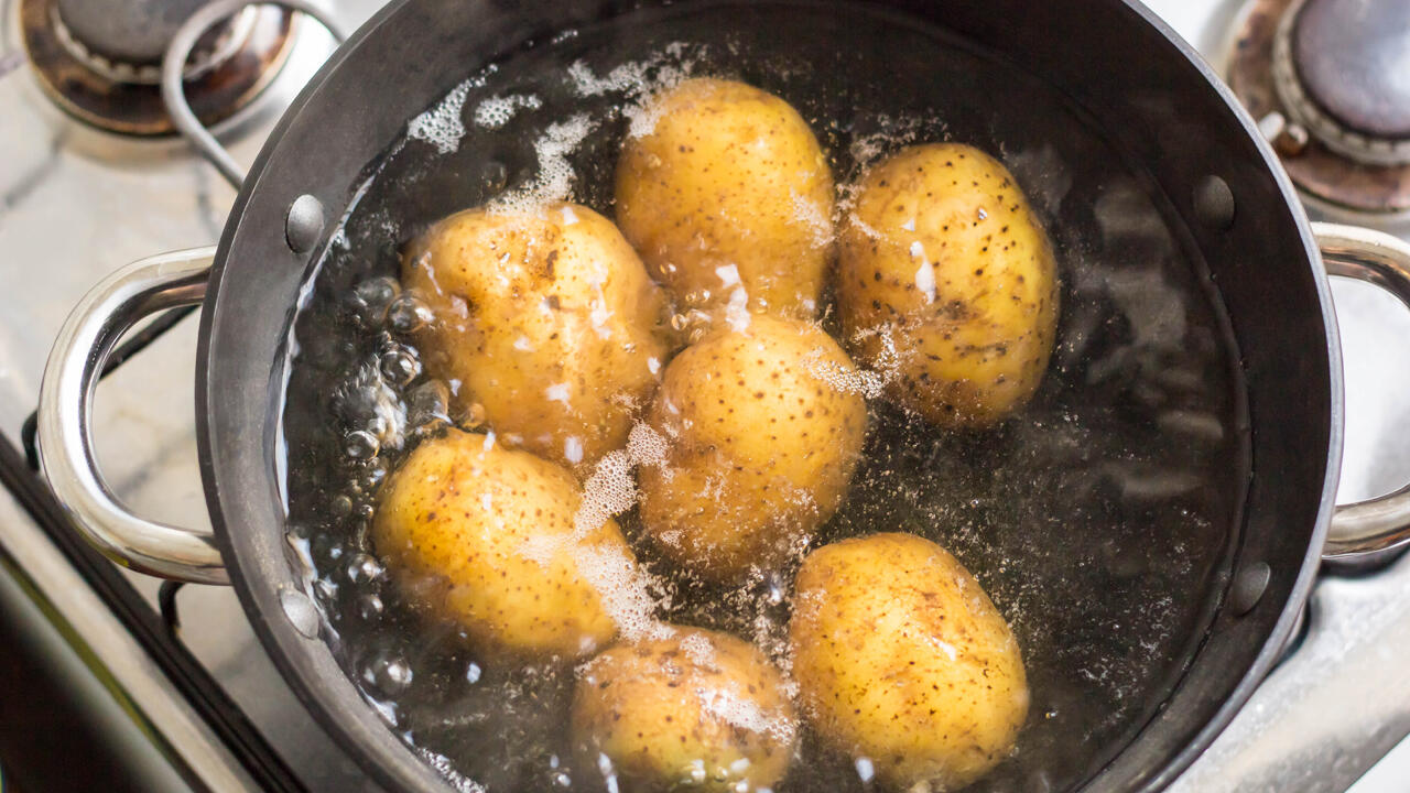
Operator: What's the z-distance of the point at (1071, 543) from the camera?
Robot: That's 36.2 cm.
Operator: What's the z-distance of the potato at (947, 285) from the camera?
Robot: That's 35.7 cm.
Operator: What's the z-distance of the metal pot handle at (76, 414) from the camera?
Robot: That's 30.7 cm.
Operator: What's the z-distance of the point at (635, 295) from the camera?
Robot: That's 36.8 cm.
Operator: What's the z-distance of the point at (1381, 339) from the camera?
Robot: That's 42.7 cm.
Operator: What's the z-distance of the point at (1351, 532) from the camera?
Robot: That's 31.5 cm.
